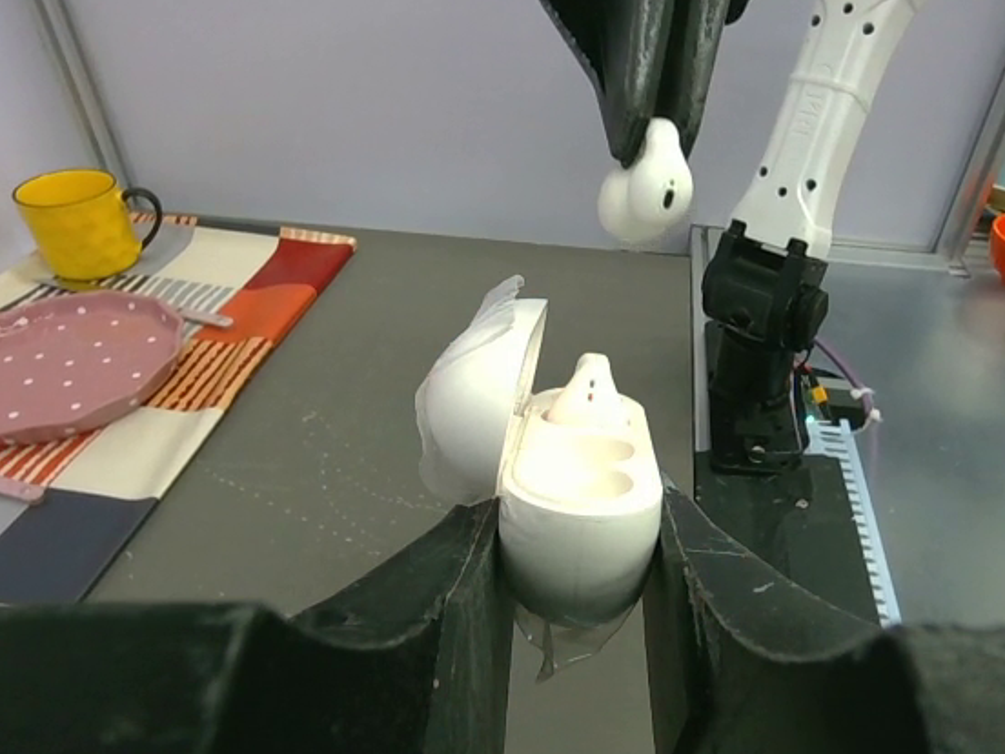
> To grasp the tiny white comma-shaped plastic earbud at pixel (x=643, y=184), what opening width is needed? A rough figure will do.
0.02 m
